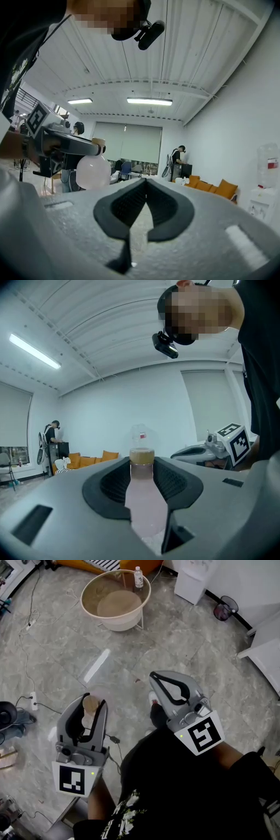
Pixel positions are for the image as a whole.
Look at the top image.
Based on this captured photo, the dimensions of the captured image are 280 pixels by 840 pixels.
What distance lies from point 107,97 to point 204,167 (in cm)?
395.8

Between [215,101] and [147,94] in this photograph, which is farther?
[147,94]

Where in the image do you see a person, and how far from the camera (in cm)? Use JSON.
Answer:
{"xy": [178, 162], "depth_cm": 265.0}

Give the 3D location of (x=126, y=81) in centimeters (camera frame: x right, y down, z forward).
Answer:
(-40.2, -161.4, 200.1)

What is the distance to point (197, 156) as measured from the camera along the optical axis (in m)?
2.393

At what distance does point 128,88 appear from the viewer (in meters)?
2.025

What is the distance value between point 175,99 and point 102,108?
128.87 inches

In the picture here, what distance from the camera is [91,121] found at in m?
4.424

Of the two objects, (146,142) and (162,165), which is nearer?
(162,165)

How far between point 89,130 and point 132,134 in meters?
2.538

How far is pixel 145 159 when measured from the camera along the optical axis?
3806mm

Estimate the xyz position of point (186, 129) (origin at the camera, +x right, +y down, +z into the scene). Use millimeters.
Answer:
(2194, -475, 3529)

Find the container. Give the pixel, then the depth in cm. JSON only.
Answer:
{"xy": [93, 170], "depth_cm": 14.6}

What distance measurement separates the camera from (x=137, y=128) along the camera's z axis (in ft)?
13.616

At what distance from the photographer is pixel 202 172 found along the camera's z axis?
6.345 ft

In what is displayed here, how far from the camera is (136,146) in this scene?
13.064 feet

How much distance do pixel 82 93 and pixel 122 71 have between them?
6.620 ft

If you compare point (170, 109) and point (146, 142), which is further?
point (146, 142)

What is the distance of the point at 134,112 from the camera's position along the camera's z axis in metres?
3.745
